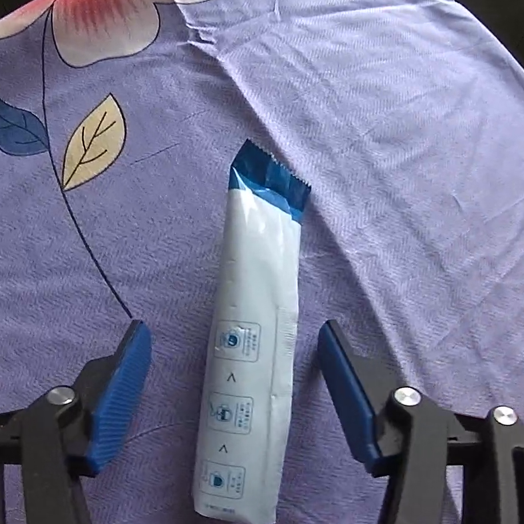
Which is nearest the camera out of the purple flowered cloth and the small packet at (x=243, y=423)? Answer in a sentence.
Measured from the camera, the closer of the purple flowered cloth and the small packet at (x=243, y=423) is the small packet.
1 cm of clearance, enough for the small packet at (x=243, y=423)? Answer yes or no.
No
